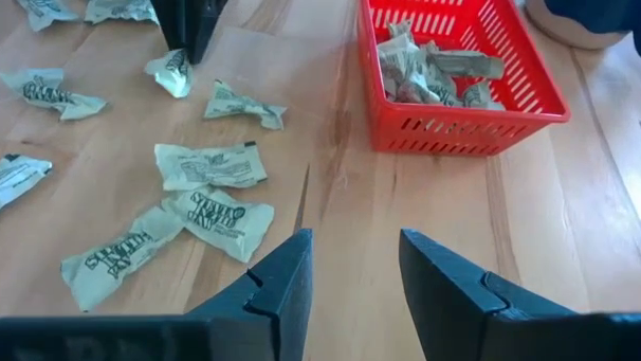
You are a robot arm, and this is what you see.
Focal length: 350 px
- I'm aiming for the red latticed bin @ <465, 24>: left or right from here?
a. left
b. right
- b
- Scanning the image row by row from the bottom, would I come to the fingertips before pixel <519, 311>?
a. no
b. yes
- a
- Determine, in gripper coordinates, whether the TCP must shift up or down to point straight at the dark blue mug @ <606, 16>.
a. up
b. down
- a
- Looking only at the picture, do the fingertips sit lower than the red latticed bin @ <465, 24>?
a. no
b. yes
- b
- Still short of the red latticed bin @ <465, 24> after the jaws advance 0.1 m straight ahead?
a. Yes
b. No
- a
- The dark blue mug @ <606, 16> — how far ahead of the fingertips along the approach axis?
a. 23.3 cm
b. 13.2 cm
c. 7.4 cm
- a
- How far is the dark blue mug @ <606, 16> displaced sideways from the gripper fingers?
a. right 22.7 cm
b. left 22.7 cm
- a
